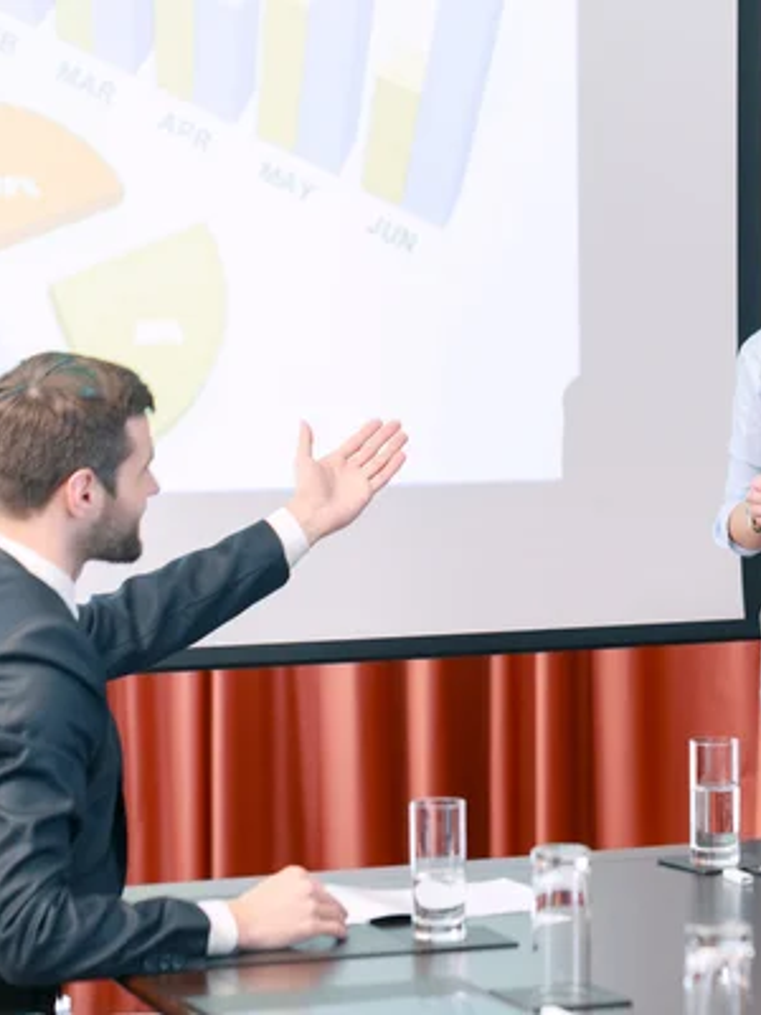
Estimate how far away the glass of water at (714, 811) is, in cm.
424.8
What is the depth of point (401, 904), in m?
3.991
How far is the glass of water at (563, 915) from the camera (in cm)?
329.4
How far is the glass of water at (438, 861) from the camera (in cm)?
366.7
